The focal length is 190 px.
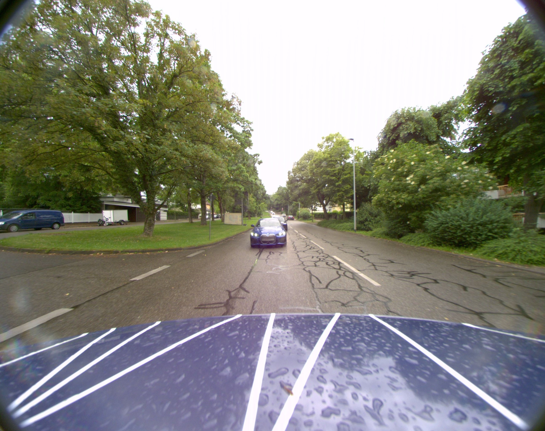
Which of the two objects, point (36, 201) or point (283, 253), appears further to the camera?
point (36, 201)

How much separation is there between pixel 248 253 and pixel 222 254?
1200mm

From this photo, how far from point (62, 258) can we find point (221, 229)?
13989 millimetres

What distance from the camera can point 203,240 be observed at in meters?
12.7

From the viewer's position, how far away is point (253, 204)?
42.4 m

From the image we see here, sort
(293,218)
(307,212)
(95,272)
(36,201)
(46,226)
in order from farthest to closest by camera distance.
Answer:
(293,218), (307,212), (36,201), (46,226), (95,272)

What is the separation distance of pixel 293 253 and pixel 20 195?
1302 inches

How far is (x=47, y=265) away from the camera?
6.41 m

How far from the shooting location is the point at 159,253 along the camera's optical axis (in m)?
8.48

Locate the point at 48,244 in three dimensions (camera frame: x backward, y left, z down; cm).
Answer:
(-911, 1074, 126)

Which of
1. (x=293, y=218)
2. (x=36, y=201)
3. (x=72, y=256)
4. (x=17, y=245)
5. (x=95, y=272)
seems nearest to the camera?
(x=95, y=272)

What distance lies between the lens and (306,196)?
1348 inches

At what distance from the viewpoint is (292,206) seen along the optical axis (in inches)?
2970

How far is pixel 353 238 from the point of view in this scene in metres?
13.7

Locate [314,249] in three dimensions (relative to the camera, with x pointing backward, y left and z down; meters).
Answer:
(-9.33, -2.00, 1.53)

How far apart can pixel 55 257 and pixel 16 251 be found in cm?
174

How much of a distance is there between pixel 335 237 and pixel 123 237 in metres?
14.5

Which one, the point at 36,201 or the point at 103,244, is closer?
the point at 103,244

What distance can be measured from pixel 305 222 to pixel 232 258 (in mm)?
30731

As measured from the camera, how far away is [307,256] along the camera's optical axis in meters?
7.81

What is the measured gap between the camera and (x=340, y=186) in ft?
68.2

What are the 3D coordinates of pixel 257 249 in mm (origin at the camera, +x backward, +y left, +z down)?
(-9774, 804, 1611)

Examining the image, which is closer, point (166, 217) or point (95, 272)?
point (95, 272)
